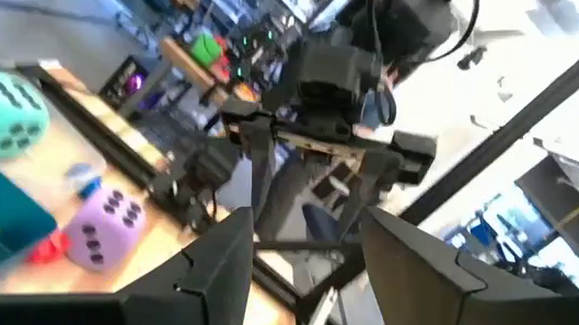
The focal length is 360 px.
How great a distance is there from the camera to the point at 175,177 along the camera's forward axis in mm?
738

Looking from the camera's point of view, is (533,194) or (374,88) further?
(533,194)

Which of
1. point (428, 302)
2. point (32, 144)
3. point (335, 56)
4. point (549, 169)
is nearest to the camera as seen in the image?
point (428, 302)

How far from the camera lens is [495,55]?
12.733 ft

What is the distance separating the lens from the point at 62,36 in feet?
9.510

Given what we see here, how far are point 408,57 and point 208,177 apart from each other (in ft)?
1.563

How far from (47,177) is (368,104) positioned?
485 mm

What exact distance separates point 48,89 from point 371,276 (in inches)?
30.06

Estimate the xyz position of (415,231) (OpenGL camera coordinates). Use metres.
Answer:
(0.031, -0.017, -0.087)

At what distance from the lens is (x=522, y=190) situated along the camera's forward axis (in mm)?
4493

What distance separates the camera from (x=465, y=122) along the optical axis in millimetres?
4416

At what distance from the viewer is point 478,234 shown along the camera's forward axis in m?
4.545

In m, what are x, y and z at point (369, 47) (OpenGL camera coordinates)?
(0.069, 0.099, -0.307)

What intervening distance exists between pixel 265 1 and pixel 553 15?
290.3cm

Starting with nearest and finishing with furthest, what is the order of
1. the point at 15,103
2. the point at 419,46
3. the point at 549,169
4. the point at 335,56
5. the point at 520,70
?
the point at 335,56
the point at 419,46
the point at 15,103
the point at 520,70
the point at 549,169

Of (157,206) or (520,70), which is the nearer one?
(157,206)

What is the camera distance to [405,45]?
29.3cm

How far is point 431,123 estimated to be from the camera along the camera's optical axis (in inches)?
177.11

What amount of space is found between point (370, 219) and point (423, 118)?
4.770 meters

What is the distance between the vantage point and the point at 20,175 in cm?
48.3

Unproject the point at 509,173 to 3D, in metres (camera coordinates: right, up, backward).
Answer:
(2.653, -0.132, -4.312)

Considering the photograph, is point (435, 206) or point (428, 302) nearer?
point (428, 302)

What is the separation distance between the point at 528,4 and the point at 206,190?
2994 mm
